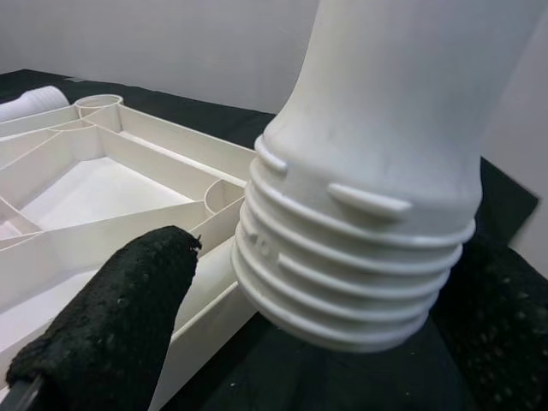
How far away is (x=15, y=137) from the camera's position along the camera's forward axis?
0.960 ft

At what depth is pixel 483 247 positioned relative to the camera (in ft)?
0.237

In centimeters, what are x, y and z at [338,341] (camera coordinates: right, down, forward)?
(1.2, 2.6, 6.6)

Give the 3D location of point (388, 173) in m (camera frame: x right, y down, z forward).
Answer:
(0.019, -0.005, 0.058)

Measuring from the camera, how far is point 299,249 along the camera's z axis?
64mm

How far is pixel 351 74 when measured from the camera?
63 millimetres

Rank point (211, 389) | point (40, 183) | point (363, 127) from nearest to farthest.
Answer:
point (363, 127) → point (211, 389) → point (40, 183)

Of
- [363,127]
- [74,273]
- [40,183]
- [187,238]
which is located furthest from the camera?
[40,183]

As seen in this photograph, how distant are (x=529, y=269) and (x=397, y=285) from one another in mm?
27

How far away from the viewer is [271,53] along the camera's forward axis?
1.449ft

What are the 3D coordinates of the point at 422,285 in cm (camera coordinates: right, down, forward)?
(2.8, 1.5, 6.5)

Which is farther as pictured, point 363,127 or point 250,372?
point 250,372

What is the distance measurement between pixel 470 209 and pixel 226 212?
5.86 inches

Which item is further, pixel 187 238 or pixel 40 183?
pixel 40 183

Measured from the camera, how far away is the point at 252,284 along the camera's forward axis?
7.4 centimetres

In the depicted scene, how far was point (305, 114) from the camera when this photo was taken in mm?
66

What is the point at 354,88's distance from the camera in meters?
0.062

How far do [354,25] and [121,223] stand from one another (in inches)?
6.79

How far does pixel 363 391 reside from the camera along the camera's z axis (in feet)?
0.434

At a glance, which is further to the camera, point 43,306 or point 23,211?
point 23,211

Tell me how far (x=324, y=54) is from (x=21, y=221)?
0.728ft

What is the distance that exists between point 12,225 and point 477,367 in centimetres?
25.5
